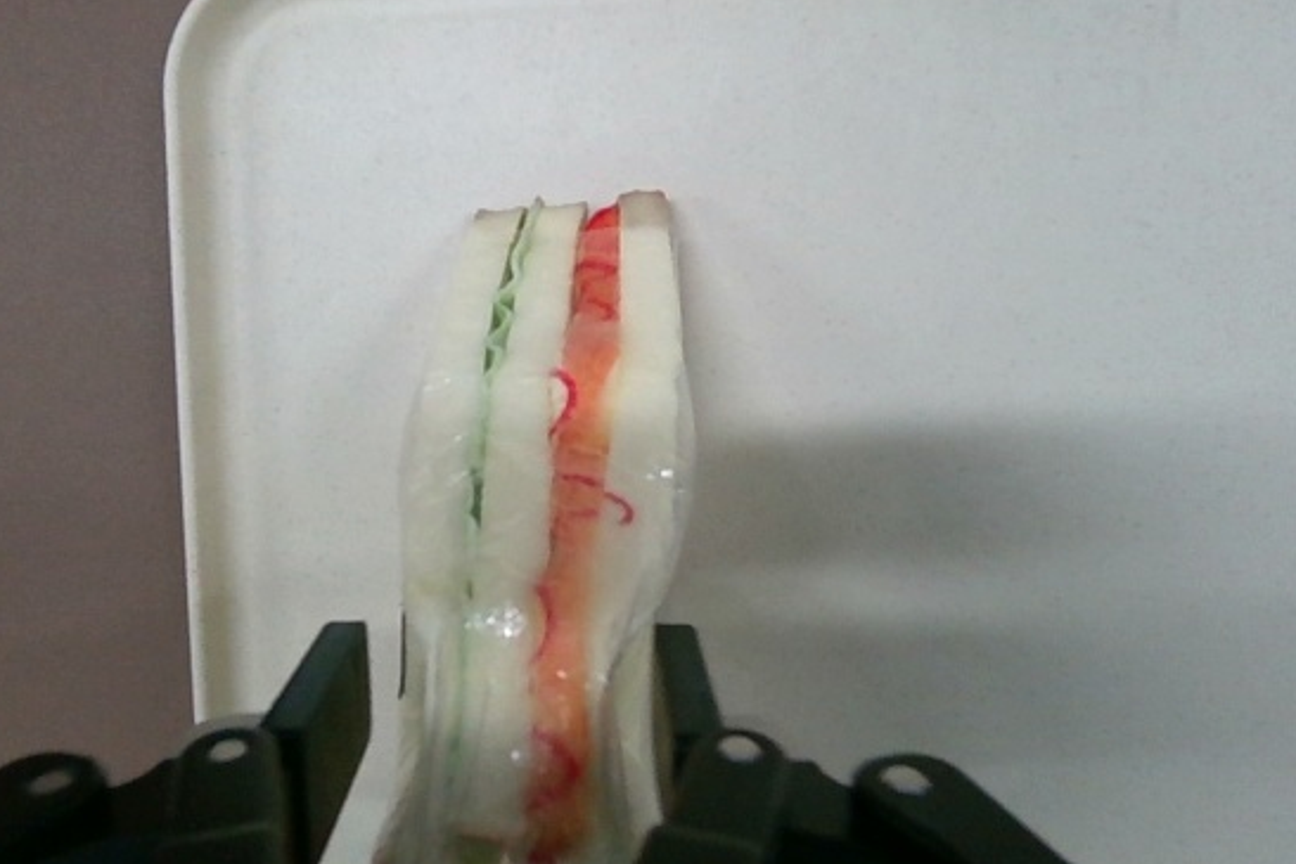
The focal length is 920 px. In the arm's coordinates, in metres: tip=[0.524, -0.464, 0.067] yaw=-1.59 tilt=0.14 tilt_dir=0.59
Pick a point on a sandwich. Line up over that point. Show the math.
Sandwich: pixel (541, 505)
Going straight down, the gripper lands at: (514, 666)
Error right in the picture ≈ 0.006 m
Error up in the picture ≈ 0.030 m
Picture right, in the arm's axes = (cos(yaw), sin(yaw)) = (cos(-1.59), sin(-1.59)) = (-0.019, -1.000)
Picture up, in the arm's axes = (-sin(yaw), cos(yaw)) = (1.000, -0.019)
Move = error right · picture right + error up · picture up = 0.006 · (-0.019, -1.000) + 0.030 · (1.000, -0.019) = (0.030, -0.007) m
Goal = tip + move = (0.524, -0.464) + (0.030, -0.007) = (0.554, -0.471) m
Distance to move = √(0.030² + (-0.007)²) = 0.031 m
Lined up to begin with (within 0.02 m)? 0.031 ≥ 0.02, so no
